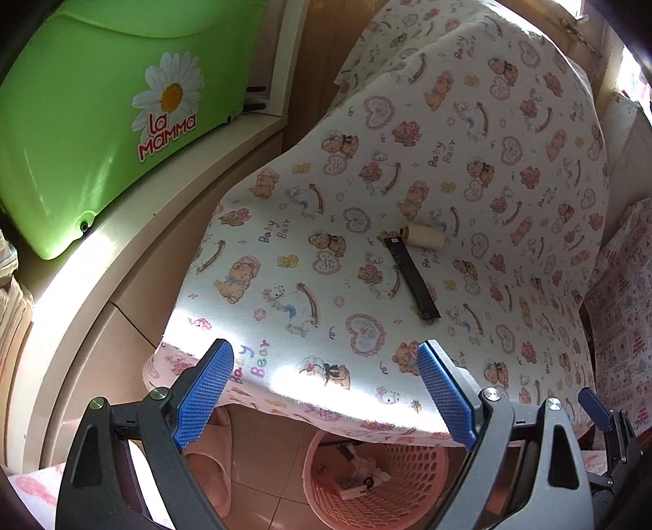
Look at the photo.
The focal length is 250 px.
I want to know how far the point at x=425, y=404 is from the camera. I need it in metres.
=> 0.16 m
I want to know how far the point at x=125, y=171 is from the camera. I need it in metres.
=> 0.18 m
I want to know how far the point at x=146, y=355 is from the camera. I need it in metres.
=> 0.24 m
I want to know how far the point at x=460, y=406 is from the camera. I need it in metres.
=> 0.07 m
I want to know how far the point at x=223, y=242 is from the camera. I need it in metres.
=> 0.22 m
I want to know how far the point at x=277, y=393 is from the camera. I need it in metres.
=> 0.15 m
